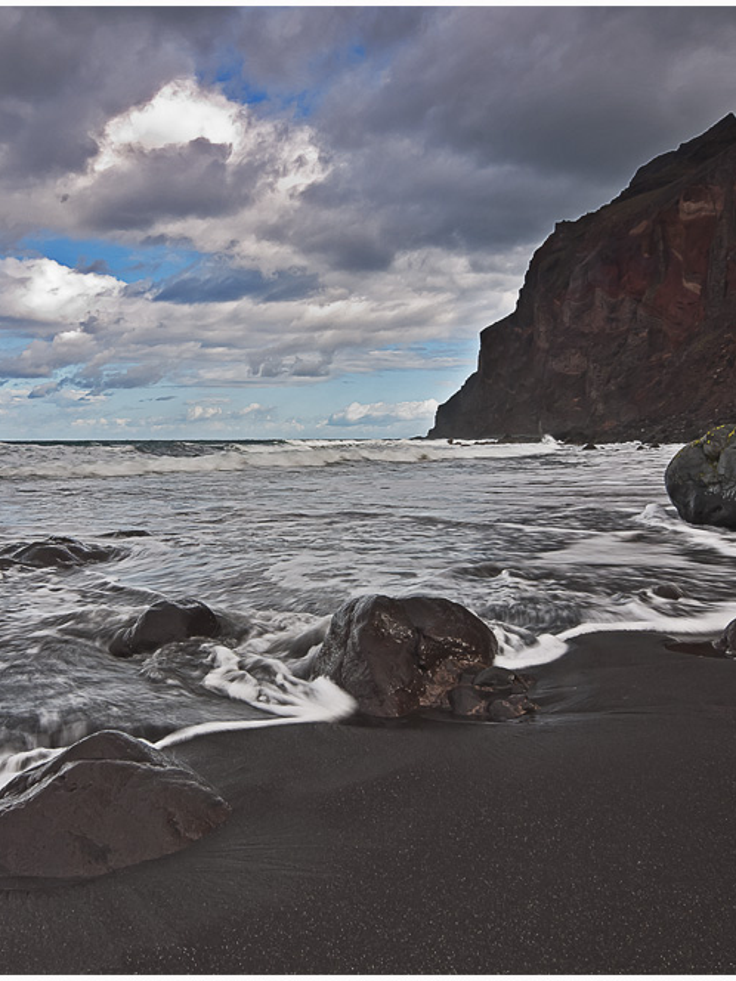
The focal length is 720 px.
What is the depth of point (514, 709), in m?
2.334
